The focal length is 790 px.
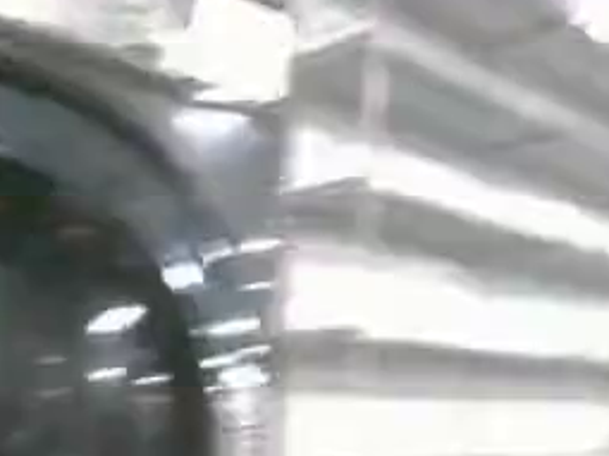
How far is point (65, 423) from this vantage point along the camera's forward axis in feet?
2.159

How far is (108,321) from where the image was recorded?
680 millimetres

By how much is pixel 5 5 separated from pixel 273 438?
1.470 ft

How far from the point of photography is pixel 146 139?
676mm

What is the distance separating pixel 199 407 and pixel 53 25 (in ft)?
1.146

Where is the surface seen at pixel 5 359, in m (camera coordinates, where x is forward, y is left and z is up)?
(0.624, 0.248, -0.108)

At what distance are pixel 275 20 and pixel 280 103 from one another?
0.081 meters

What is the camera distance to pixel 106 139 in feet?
2.128

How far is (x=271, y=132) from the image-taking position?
79.1 cm

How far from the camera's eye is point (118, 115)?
0.653 m

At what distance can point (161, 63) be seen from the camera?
0.690 metres

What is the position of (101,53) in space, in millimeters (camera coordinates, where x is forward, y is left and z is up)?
(639, 165, 142)

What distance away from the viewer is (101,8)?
0.642 metres

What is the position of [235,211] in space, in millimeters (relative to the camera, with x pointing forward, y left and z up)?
(748, 67, 15)

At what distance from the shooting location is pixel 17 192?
609mm

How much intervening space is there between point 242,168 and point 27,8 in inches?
9.98
